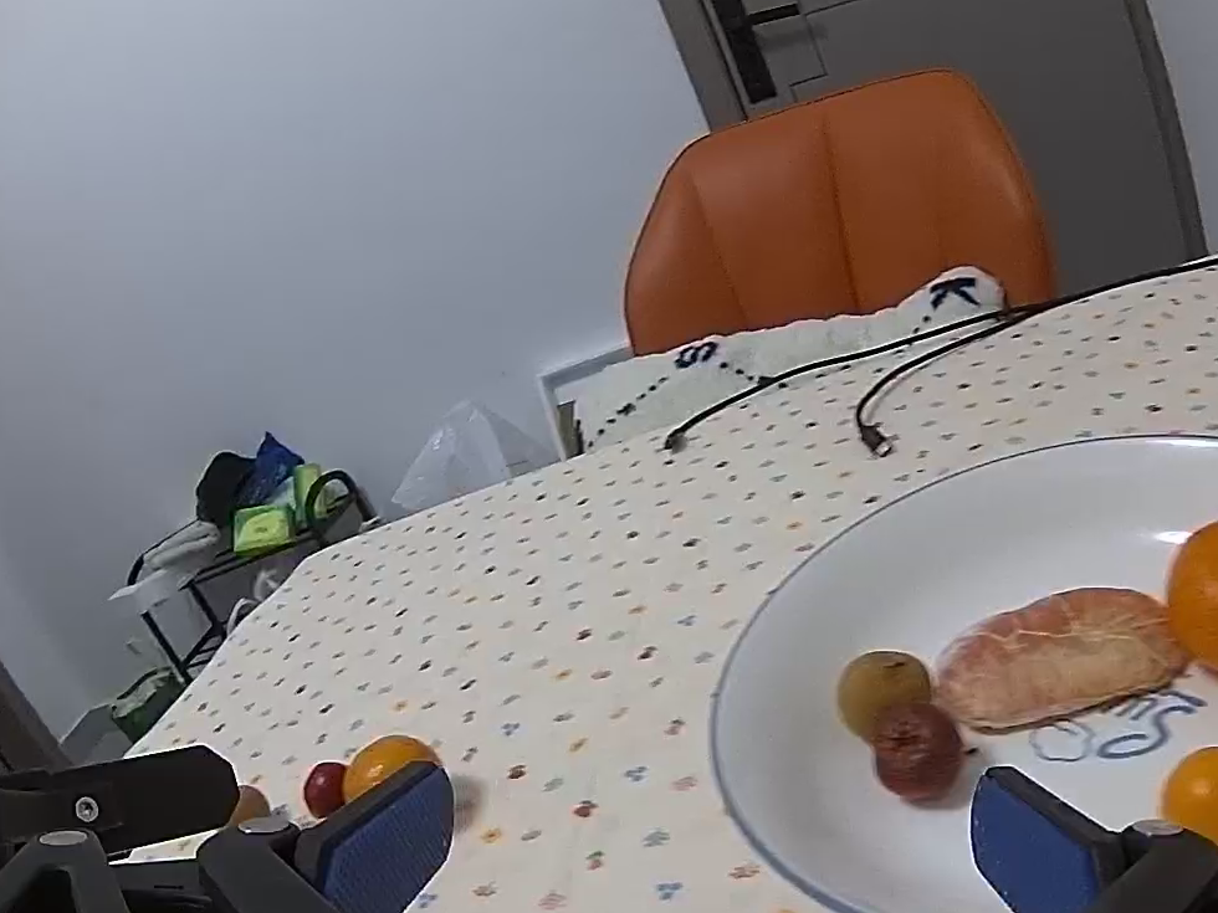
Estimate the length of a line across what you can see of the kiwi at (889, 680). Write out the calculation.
Physical span ~ 2.8 cm
Edge pixels: (840, 716), (919, 659)
Apparent span = sqrt((919 - 840)**2 + (716 - 659)**2) = 97 px
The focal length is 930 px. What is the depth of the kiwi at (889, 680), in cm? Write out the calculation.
Distance = focal length * physical span / apparent span = 930 * 2.8 / 97 = 26.8 cm
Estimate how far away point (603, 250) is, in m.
1.75
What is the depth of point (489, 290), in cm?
179.8
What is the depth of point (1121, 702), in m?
0.24
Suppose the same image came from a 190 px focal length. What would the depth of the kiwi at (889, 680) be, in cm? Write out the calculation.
Distance = focal length * physical span / apparent span = 190 * 2.8 / 97 = 5.5 cm
